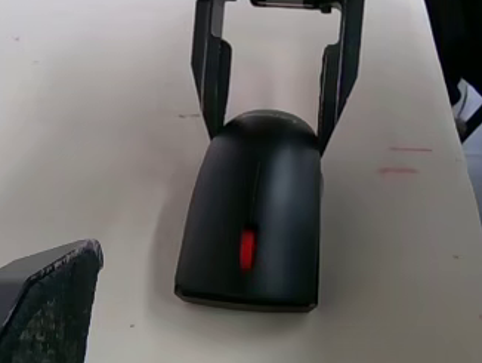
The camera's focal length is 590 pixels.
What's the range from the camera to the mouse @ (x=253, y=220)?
24.4 cm

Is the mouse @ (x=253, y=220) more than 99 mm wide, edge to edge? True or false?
false

